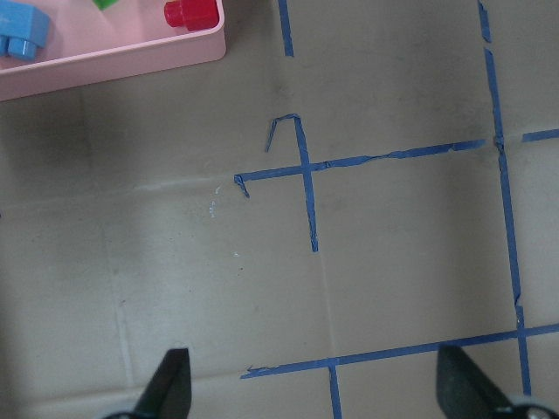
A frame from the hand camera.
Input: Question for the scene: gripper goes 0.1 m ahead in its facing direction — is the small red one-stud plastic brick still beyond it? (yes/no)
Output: yes
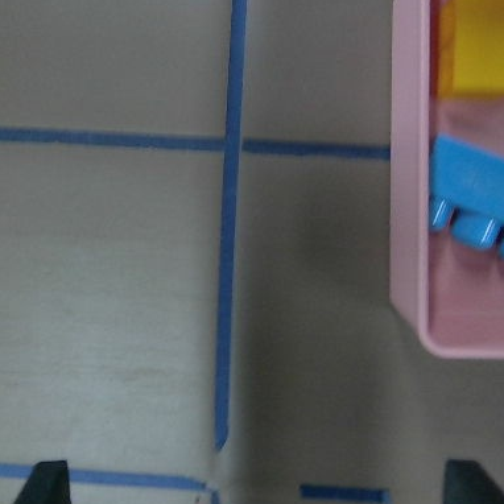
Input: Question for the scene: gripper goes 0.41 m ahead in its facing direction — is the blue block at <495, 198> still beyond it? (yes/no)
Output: no
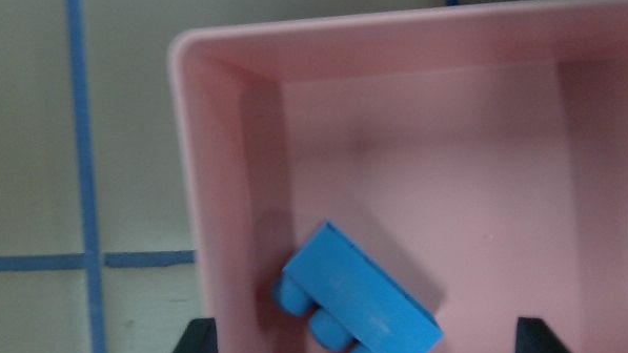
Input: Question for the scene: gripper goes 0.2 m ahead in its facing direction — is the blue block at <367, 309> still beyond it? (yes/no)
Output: no
